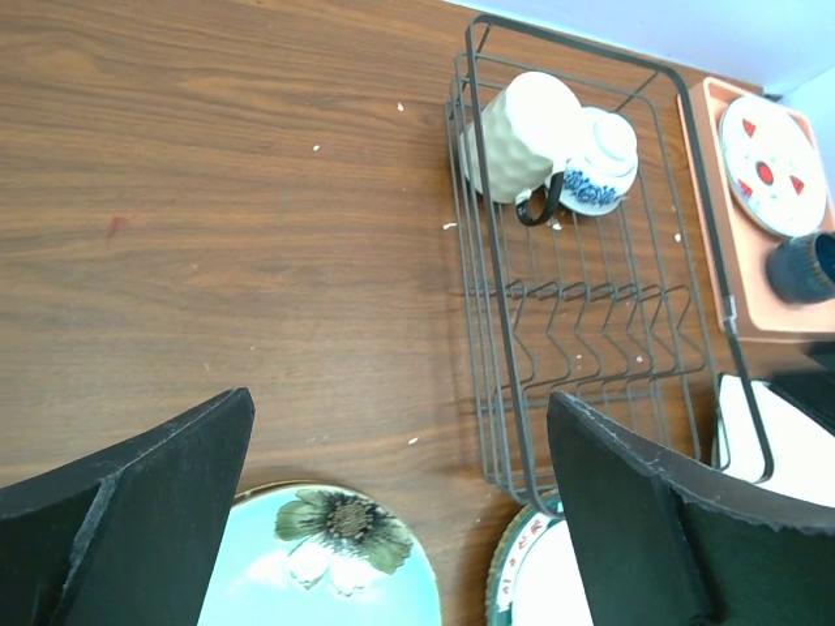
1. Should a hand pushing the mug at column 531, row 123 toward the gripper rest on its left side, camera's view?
No
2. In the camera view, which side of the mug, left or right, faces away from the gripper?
Right
